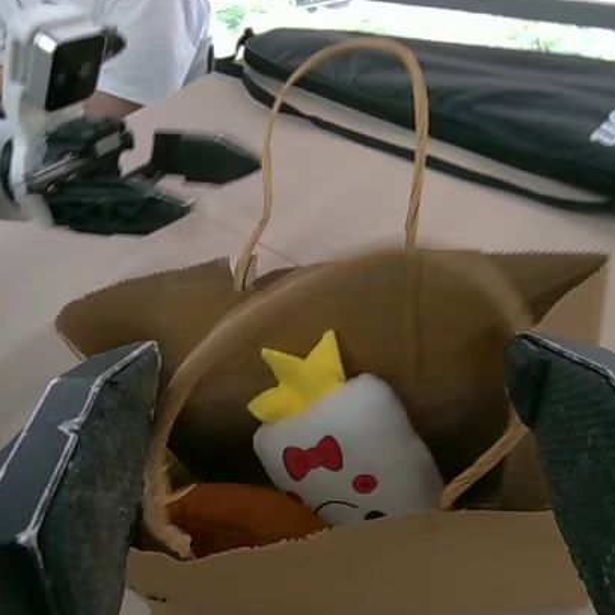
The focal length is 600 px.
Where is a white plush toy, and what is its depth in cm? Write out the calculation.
Location: (338, 445)
Edges: (270, 476), (397, 400)
Span in the image = √((397 - 270)² + (476 - 400)²) = 148 px
True span ≈ 6.3 cm
Depth = focal length · true span / span in the image = 600 · 6.3 / 148 = 25.5 cm
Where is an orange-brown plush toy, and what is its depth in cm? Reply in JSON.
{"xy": [223, 517], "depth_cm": 24.7}
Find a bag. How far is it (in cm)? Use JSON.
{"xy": [422, 299], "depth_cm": 22.1}
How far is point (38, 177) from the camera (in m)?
0.308
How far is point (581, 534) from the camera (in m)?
0.080
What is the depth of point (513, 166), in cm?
53.0
